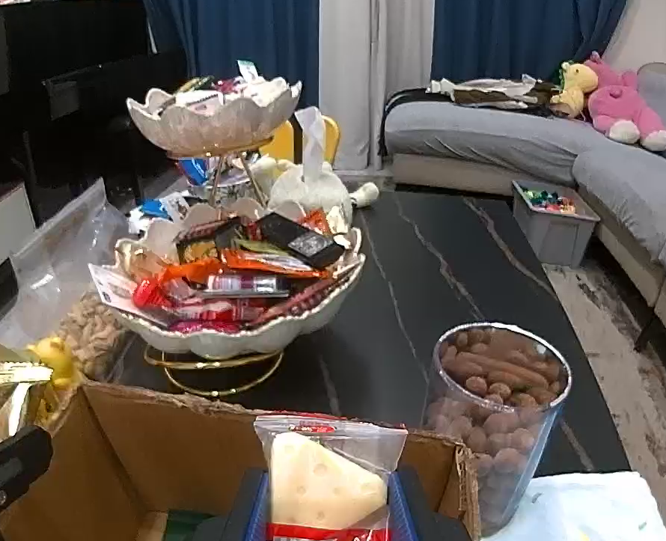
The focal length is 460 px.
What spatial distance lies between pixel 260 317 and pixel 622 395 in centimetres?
101.0

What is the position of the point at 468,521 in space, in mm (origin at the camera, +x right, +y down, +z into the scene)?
(63, 112, 181)

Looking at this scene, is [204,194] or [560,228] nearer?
[204,194]

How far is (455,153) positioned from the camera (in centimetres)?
170.3

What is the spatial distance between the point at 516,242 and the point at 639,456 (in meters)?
0.574

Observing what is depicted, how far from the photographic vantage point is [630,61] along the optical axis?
6.938 feet

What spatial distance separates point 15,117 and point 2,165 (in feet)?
0.717

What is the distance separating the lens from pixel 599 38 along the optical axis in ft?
6.763

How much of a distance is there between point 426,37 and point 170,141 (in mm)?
2237

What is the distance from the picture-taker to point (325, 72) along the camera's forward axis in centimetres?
227.7

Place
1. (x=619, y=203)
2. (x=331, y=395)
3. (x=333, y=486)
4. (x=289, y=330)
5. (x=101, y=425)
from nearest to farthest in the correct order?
(x=333, y=486) < (x=101, y=425) < (x=289, y=330) < (x=331, y=395) < (x=619, y=203)

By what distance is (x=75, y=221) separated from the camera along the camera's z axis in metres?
0.502

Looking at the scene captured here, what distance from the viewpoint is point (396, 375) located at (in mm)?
483

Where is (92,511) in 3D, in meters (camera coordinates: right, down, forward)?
(-0.163, 0.154, 0.247)

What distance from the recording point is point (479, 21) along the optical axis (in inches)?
85.34

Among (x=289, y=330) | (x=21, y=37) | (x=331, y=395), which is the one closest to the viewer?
(x=289, y=330)

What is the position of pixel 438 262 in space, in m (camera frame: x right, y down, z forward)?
(0.163, -0.015, 0.704)

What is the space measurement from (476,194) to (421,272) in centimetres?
124.9

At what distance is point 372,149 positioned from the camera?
245.6 centimetres

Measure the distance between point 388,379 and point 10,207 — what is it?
148.6 centimetres

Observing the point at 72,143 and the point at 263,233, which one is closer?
the point at 263,233

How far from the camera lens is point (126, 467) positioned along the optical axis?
0.288 metres

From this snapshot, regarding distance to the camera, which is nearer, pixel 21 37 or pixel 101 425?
pixel 101 425
